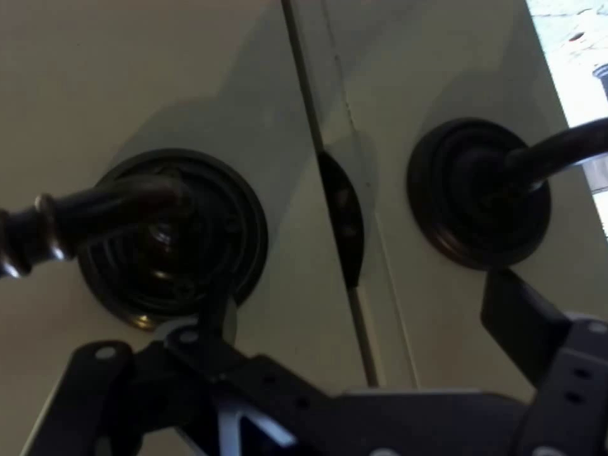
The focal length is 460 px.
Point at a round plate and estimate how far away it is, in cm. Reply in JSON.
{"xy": [244, 209], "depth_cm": 17.2}
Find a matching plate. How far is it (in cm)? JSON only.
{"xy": [447, 216], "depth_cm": 19.3}
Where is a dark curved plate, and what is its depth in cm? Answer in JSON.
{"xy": [345, 218], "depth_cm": 19.3}
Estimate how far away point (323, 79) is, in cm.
20.7
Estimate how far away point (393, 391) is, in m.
0.10
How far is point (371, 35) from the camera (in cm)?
21.7
